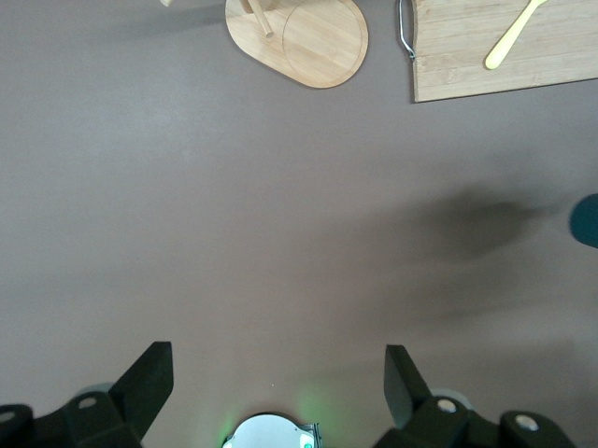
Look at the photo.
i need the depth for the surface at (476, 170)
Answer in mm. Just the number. 606
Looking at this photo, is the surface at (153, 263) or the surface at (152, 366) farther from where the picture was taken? surface at (153, 263)
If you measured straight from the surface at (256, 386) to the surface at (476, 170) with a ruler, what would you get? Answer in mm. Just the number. 569
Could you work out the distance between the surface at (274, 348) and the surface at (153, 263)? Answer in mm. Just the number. 272
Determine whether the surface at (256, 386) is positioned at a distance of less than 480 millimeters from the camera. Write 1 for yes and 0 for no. 0
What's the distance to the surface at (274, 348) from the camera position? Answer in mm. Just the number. 687
